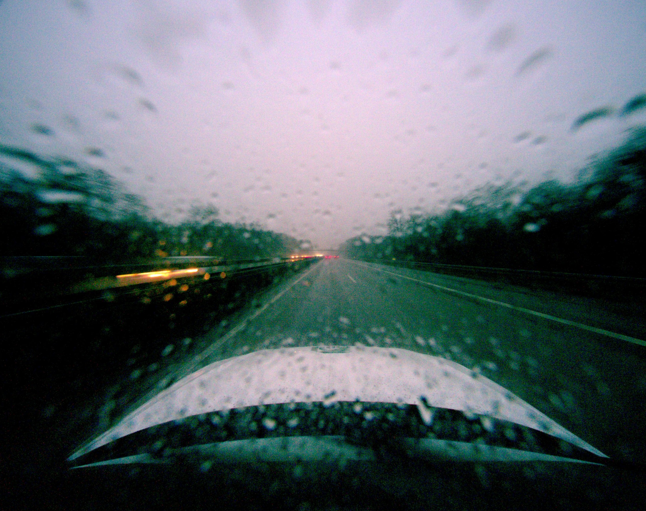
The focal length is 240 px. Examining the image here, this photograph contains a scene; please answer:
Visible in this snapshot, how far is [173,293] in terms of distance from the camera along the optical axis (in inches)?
231

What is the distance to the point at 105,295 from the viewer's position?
16.1 feet

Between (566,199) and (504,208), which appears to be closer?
(566,199)

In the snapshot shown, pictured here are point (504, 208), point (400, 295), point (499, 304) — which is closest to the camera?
point (499, 304)

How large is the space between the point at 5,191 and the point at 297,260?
129 feet

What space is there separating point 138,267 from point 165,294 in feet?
2.86

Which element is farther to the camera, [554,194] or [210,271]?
[554,194]

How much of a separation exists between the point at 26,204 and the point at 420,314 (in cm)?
5441

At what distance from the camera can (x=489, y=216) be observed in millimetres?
45517

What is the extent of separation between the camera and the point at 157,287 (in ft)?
20.0

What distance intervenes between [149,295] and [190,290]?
4.57 feet

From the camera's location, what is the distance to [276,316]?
20.1 feet

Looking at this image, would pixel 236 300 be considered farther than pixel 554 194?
No

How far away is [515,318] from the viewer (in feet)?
18.2

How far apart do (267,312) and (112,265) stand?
11.3ft

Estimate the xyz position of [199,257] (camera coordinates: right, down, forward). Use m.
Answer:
(-7.49, 0.21, 14.14)

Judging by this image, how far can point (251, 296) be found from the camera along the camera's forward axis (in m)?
8.94

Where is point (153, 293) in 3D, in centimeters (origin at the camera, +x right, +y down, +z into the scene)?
(-386, 87, 537)

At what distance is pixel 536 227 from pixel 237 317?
40.4 m

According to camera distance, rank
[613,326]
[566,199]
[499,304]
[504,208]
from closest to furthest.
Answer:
[613,326] < [499,304] < [566,199] < [504,208]

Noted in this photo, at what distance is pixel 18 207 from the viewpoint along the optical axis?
29870 mm

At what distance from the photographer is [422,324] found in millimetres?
5247

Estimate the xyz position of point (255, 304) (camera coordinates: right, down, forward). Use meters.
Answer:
(-2.29, 1.57, 7.65)
